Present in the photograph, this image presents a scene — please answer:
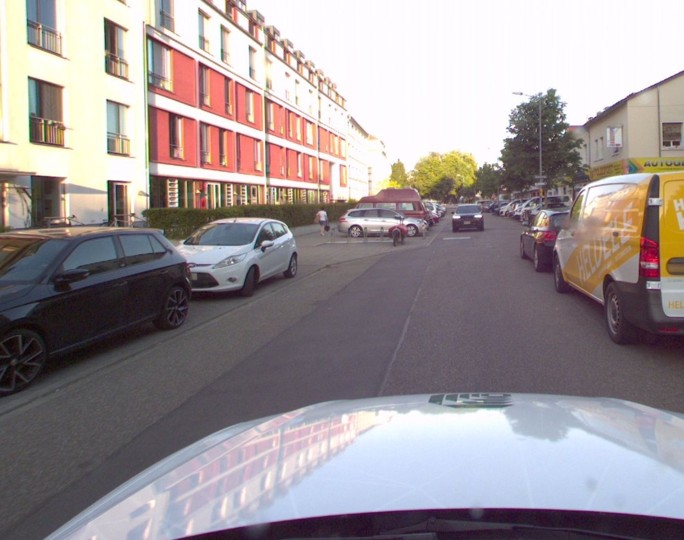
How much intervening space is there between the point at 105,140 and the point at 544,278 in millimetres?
21133

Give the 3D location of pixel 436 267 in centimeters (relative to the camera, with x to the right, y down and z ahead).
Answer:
(238, -4, 1250)

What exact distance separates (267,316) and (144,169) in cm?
2129

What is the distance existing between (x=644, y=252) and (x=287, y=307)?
20.2ft

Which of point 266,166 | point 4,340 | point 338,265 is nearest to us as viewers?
point 4,340

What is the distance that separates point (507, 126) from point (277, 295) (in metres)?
28.5

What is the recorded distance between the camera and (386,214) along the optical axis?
82.6 ft

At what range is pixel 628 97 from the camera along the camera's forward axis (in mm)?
27711

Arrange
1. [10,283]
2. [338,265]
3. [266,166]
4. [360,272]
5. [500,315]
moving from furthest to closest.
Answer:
[266,166] → [338,265] → [360,272] → [500,315] → [10,283]

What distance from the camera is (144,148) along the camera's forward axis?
1069 inches

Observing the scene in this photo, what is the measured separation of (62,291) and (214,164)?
28918mm

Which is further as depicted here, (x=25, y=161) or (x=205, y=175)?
(x=205, y=175)

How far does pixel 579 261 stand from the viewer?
648 centimetres

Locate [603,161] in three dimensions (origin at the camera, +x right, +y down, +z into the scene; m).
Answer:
(19.69, -7.88, 34.33)

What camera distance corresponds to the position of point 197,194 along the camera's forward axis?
3234 cm

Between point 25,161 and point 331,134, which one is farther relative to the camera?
point 331,134

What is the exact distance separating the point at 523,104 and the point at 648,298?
32.4 m

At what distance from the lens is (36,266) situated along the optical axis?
7.32 meters

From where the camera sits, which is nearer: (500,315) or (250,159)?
(500,315)

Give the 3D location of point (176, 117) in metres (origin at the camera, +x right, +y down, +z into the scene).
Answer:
(-8.83, -8.45, 30.10)

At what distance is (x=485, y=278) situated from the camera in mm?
10311

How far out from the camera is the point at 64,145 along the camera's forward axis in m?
22.4

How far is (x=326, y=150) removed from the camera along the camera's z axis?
194 feet
